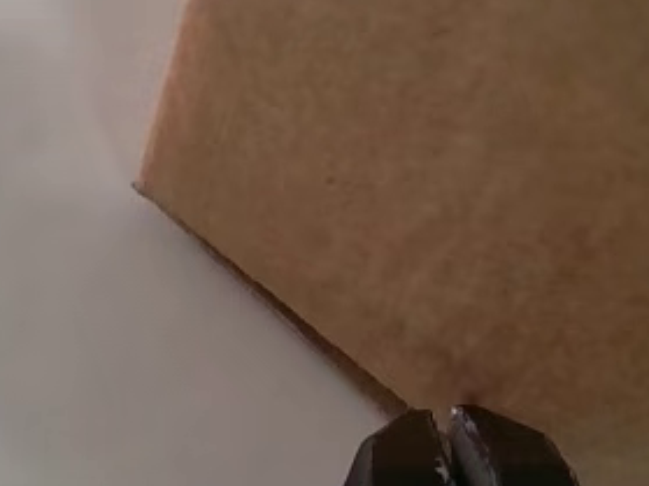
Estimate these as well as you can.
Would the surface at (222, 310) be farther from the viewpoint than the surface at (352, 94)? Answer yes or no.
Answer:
Yes
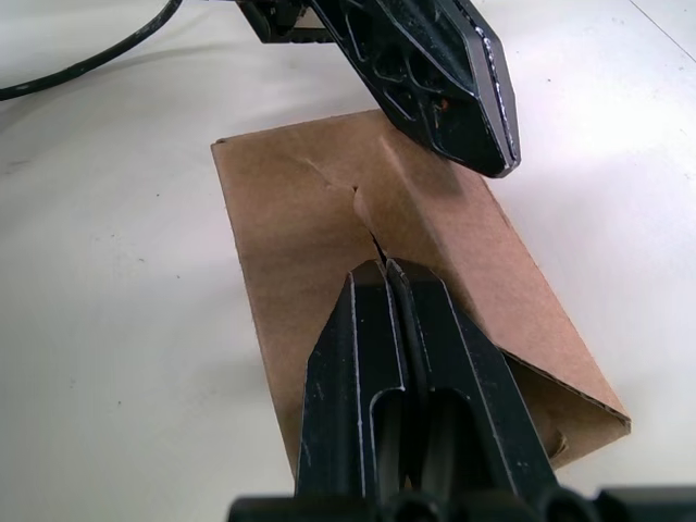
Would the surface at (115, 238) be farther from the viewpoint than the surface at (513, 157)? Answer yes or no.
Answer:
Yes
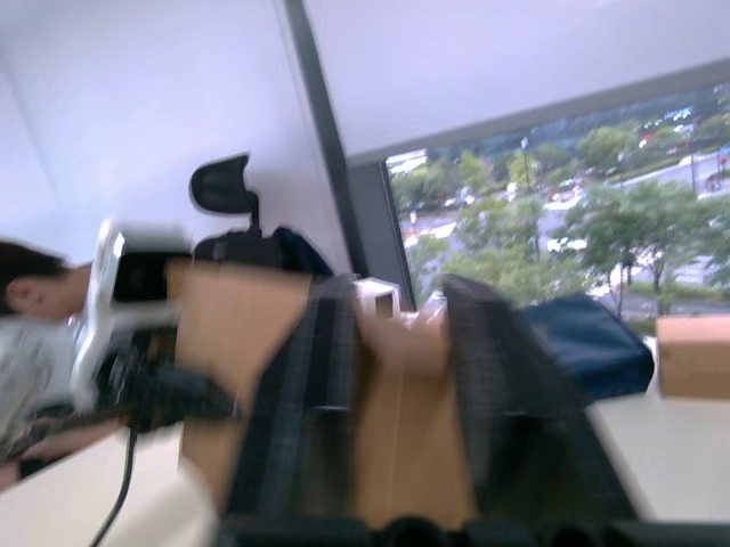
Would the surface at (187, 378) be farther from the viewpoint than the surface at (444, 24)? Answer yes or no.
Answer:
No
